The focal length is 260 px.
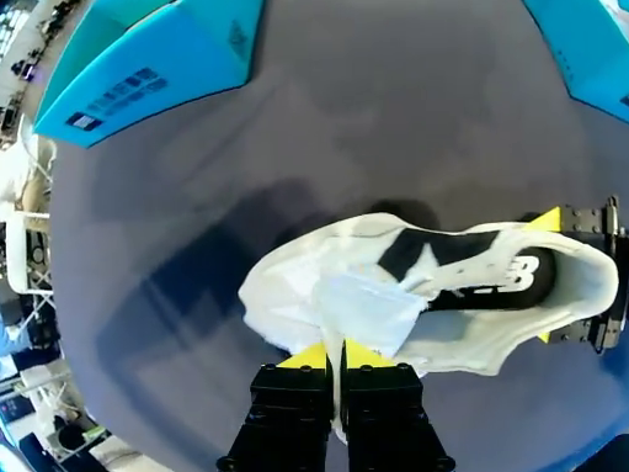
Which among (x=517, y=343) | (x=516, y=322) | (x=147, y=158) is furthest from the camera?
(x=147, y=158)

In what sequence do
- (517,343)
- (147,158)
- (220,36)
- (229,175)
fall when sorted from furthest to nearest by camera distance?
(147,158) → (229,175) → (220,36) → (517,343)

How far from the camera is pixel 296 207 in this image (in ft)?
0.795

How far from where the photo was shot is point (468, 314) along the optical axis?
169 millimetres

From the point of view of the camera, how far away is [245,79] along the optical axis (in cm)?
24.9

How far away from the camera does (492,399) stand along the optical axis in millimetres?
196

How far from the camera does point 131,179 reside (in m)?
0.293

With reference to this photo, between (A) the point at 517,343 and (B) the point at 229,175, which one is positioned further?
(B) the point at 229,175

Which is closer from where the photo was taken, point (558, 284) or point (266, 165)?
point (558, 284)

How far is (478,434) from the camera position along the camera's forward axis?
0.647 ft

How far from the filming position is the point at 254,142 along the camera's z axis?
0.252m

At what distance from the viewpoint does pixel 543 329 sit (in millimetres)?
117

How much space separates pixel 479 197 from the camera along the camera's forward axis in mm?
206

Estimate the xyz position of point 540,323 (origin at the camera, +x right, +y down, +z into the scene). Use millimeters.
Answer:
(154, 60, 121)

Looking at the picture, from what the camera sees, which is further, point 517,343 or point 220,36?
point 220,36

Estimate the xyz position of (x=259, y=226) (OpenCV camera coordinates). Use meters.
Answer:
(-0.054, -0.010, 0.250)

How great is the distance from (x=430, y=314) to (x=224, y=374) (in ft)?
0.771

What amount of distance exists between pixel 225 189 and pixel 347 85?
0.164 meters

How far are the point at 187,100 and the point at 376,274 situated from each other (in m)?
0.297

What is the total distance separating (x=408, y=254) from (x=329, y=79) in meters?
0.196

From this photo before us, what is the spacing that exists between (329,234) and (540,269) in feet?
0.597

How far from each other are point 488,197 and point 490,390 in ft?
0.681

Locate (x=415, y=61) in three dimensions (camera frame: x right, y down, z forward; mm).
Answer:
(102, -188, 216)
